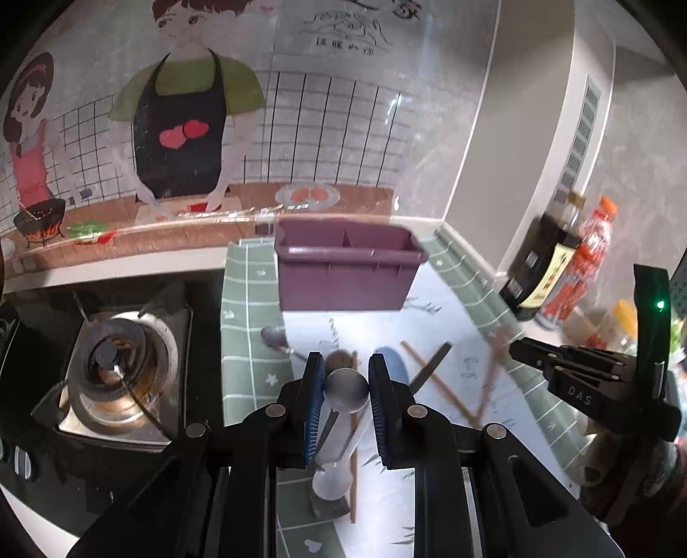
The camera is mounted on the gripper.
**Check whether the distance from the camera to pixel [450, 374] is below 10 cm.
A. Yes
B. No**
B.

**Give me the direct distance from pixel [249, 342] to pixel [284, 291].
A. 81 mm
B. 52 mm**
A.

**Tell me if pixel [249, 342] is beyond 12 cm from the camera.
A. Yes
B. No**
A.

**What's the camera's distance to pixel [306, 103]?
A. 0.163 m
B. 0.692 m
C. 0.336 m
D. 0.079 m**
C.

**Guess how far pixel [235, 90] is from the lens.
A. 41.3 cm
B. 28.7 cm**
B.

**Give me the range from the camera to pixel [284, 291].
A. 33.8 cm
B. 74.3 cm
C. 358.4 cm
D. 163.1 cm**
A.

